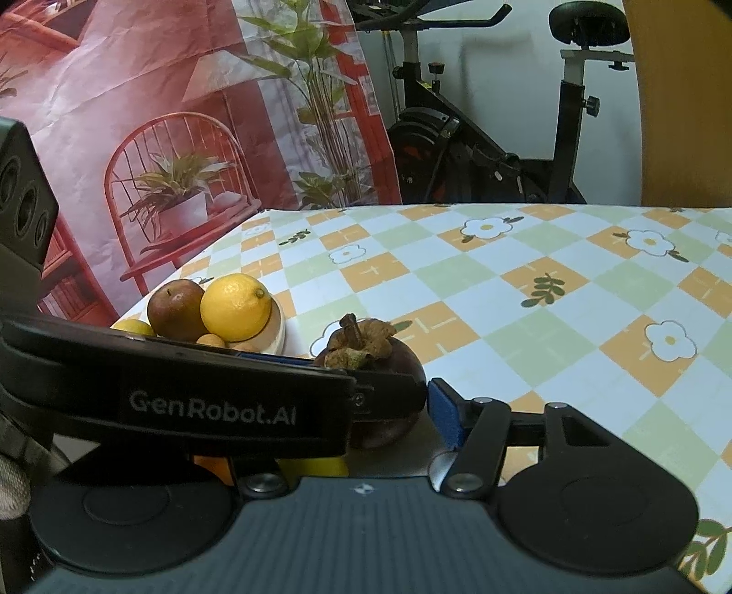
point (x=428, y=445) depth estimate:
6.4in.
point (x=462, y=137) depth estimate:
38.7in.
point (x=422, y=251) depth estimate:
13.2in.
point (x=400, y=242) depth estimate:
14.4in.
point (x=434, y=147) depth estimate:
41.2in.
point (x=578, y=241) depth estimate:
10.8in.
